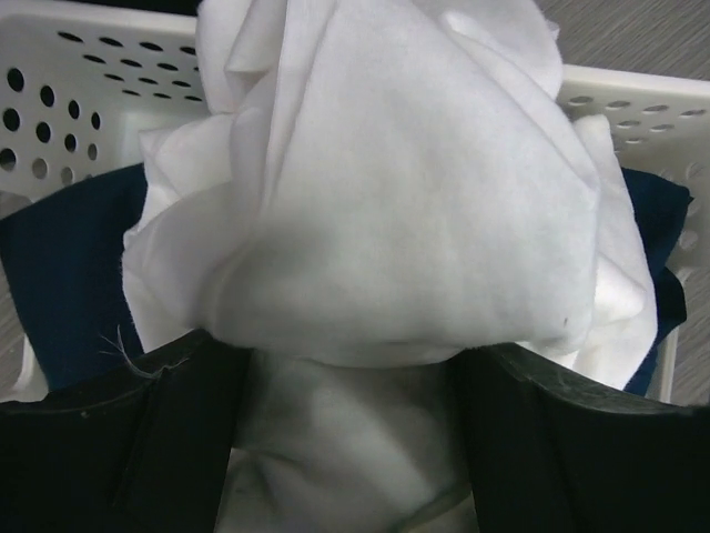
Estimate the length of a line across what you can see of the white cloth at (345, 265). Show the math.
True size ≈ 16.4 cm
Edge pixels: (123, 265), (643, 265)
Size in pixels = 643 - 123 = 520 px
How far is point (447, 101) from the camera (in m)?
0.10
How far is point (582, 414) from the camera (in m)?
0.06
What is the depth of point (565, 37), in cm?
23.6
